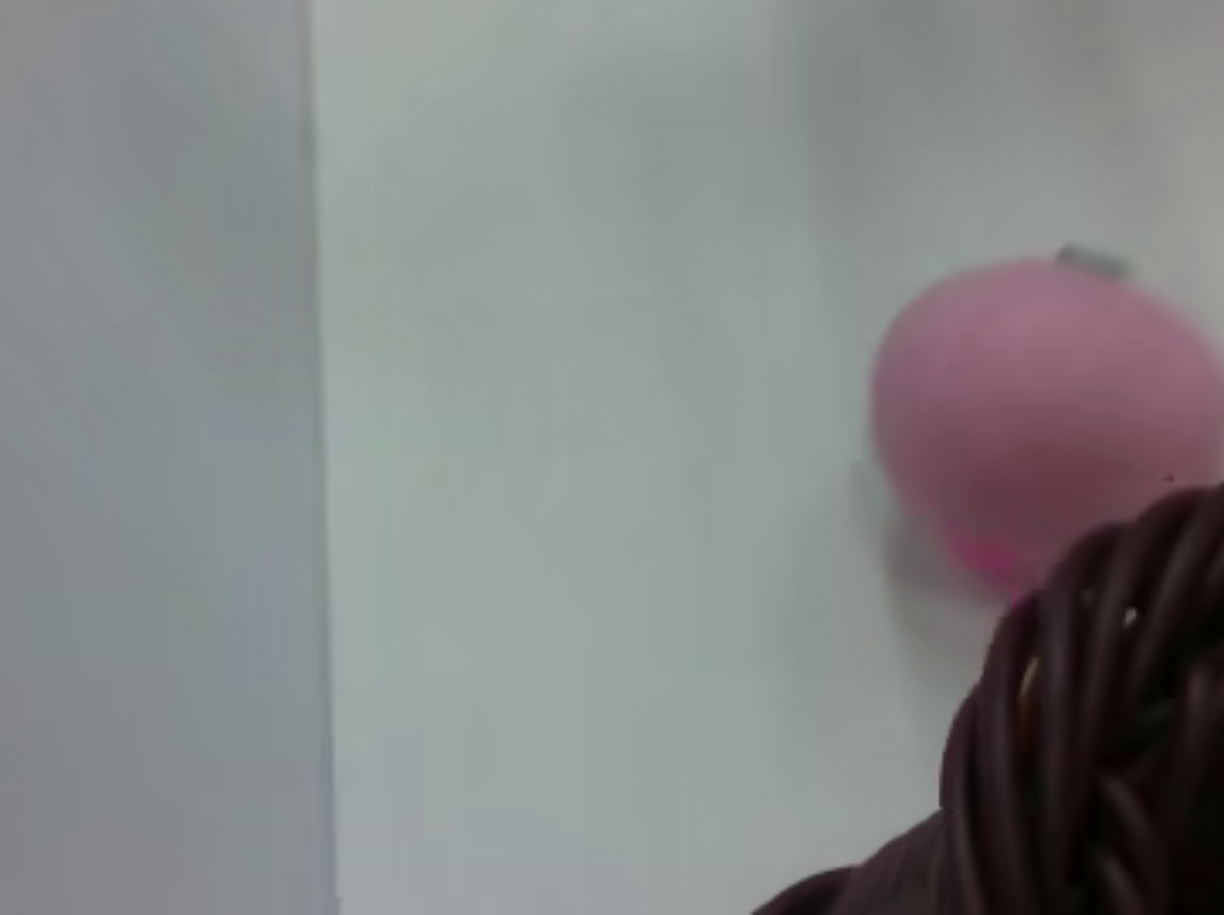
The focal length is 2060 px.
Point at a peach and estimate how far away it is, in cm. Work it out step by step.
Pixel: (1049, 415)
Edges: (888, 493), (1184, 315)
Size in the image = sqrt((1184 - 888)**2 + (493 - 315)**2) = 345 px
True size ~ 6.4 cm
Depth = focal length * true size / size in the image = 2060 * 6.4 / 345 = 38.2 cm
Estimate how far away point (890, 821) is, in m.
0.410
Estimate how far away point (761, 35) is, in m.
0.536
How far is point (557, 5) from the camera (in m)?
0.580
